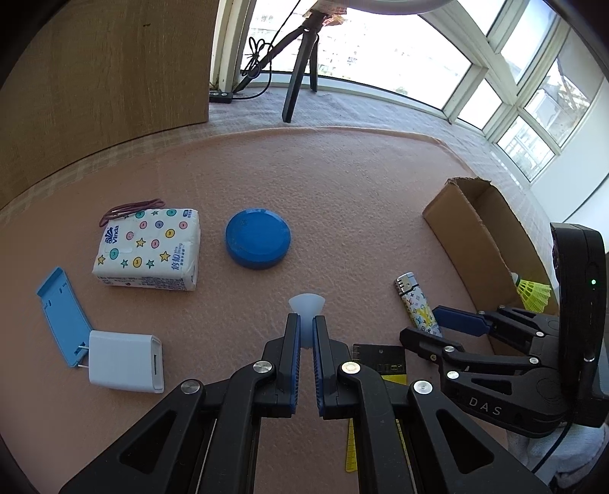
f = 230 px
- Work out which of the spot at <193, 272> and the spot at <338, 210> is closer to the camera. Reply in plain English.
- The spot at <193, 272> is nearer.
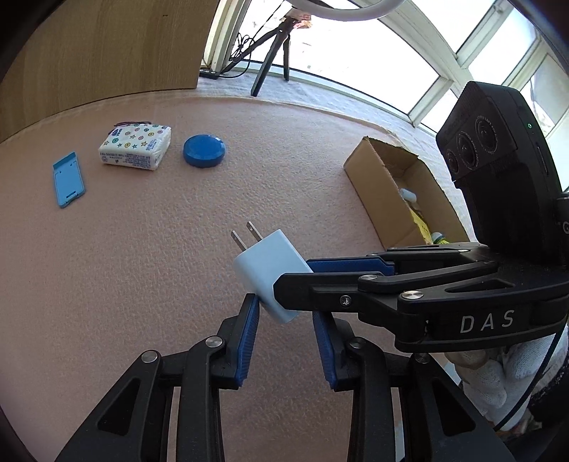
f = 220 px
- Work out which of the spot at <442, 144> and the spot at <348, 306> is closer to the camera. Reply in plain English.
- The spot at <348, 306> is nearer.
